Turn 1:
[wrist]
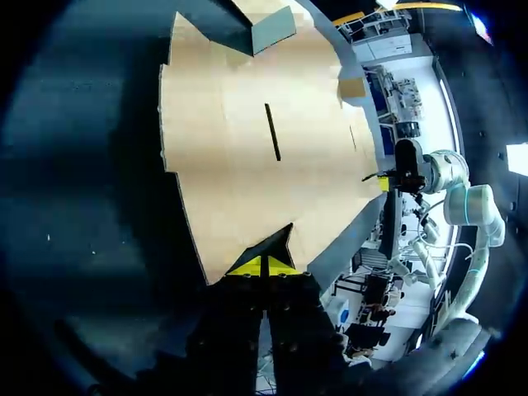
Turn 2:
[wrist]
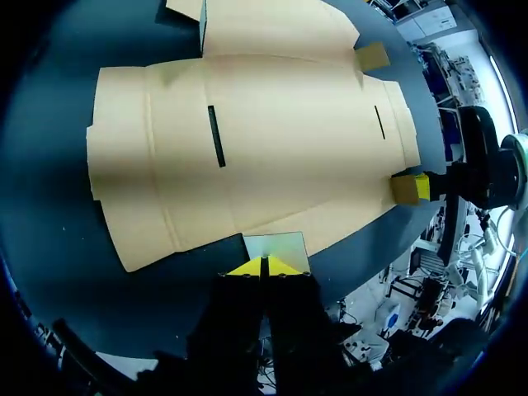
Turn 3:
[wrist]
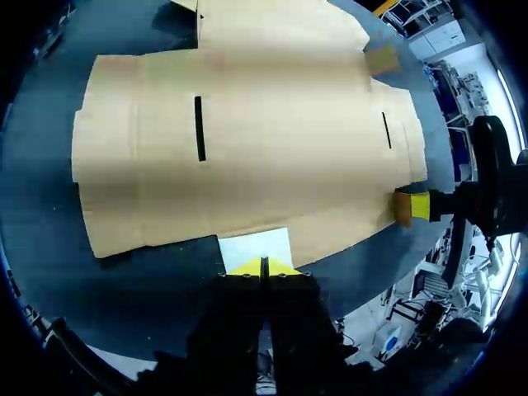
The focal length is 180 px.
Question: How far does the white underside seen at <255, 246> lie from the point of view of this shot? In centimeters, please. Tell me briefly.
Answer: Somewhere near 10.8 cm.

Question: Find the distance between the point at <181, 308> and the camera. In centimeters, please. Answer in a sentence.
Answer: That's 9.3 cm.

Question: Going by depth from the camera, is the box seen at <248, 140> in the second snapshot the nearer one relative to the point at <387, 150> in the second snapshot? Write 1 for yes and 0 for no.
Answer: 1

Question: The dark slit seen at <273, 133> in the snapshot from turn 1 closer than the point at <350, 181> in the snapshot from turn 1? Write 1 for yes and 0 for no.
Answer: 1

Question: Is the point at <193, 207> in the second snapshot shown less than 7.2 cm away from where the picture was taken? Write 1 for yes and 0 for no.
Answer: 0

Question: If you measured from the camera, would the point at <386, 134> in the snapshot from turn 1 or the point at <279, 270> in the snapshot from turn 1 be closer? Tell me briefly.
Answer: Closer: the point at <279, 270> in the snapshot from turn 1

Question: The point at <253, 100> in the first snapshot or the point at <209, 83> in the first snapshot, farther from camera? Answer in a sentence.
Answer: The point at <253, 100> in the first snapshot is deeper.

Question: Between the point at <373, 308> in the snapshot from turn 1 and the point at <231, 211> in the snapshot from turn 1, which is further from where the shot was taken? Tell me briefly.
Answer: Farther: the point at <373, 308> in the snapshot from turn 1

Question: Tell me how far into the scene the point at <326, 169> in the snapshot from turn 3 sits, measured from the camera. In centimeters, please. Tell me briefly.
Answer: Approximately 12.5 cm.

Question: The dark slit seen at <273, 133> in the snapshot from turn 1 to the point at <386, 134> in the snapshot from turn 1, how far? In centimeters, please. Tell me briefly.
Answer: Somewhere around 453.6 cm.

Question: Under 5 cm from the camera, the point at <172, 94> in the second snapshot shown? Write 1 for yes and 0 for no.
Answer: 0

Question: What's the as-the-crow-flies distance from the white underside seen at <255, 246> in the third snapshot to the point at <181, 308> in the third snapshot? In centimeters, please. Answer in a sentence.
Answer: They're about 7.2 cm apart.

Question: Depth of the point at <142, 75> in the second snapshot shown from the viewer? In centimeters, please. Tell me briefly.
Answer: Estimated at 8.1 cm.

